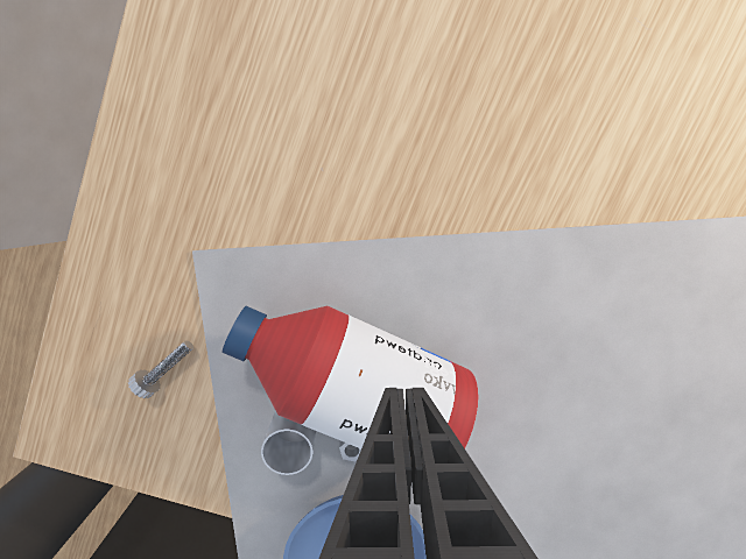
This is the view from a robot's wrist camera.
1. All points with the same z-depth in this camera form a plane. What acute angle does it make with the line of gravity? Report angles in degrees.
78
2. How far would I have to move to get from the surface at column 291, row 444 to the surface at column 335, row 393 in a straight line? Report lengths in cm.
10.1
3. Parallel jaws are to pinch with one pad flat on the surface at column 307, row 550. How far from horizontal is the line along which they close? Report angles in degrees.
47
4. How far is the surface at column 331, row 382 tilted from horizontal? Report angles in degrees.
14
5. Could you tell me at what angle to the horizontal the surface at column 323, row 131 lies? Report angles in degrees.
0
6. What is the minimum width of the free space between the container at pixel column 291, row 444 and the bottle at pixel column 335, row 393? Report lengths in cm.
1.0
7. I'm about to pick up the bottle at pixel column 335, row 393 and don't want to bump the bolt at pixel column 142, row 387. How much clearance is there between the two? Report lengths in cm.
3.8
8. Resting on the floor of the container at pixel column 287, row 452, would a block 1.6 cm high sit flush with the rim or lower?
yep
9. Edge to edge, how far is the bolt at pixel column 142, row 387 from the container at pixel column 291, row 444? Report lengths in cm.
7.1
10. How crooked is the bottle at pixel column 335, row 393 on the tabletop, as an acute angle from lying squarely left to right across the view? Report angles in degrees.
26
